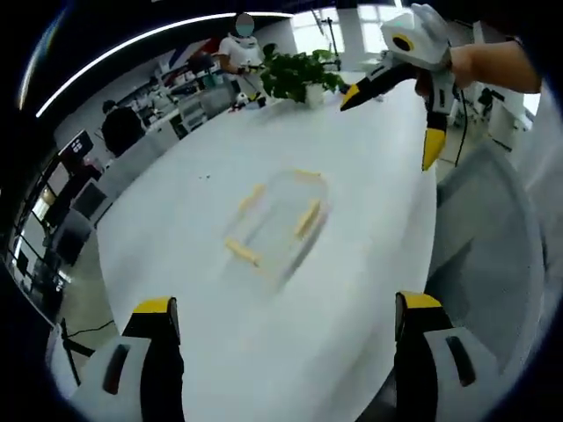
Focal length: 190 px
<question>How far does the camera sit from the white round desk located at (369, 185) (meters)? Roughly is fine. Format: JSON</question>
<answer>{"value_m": 0.37}</answer>
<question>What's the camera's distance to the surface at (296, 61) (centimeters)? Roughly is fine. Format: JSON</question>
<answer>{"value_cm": 60}</answer>
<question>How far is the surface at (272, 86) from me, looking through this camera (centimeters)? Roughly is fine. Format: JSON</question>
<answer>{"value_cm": 66}</answer>
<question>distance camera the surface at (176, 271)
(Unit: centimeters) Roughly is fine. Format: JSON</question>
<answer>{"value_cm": 33}</answer>
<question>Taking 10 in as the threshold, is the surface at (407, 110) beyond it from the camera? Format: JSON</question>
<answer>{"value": true}</answer>
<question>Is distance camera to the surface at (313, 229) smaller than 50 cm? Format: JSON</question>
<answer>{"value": true}</answer>
